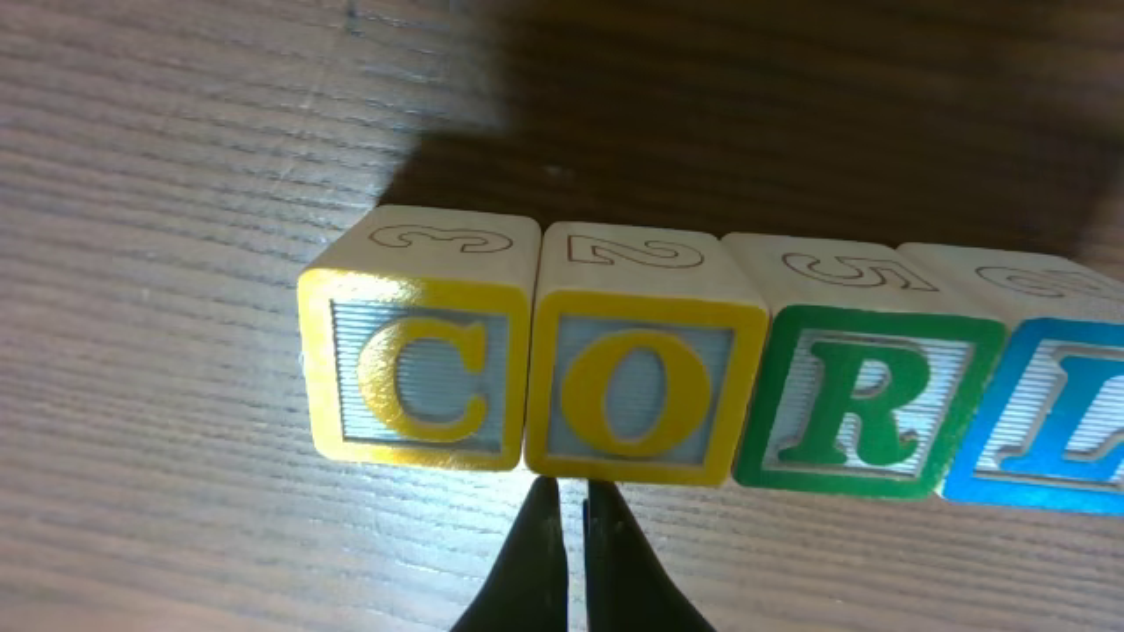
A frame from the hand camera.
Input: To drag a cursor across this photo from the separate green-bordered cube @ (871,380) to the wooden letter block @ (415,290), which way would you move the mouse, left or right?
Output: left
Input: To drag the separate green-bordered cube @ (871,380) toward the centre of the photo, which way should it be pulled, left or right?
Output: left
